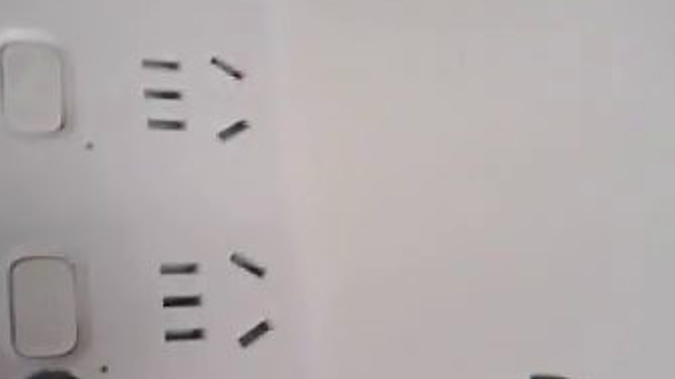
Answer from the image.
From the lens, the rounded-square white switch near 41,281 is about 17.2 cm away.
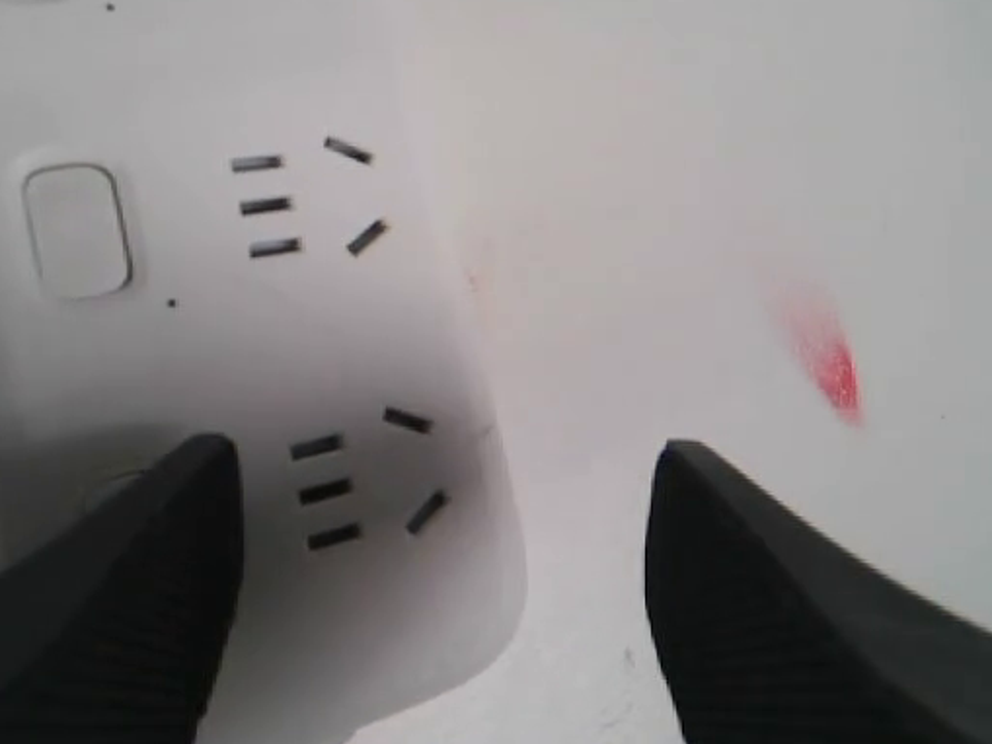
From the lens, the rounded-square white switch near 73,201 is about 12.5 cm away.
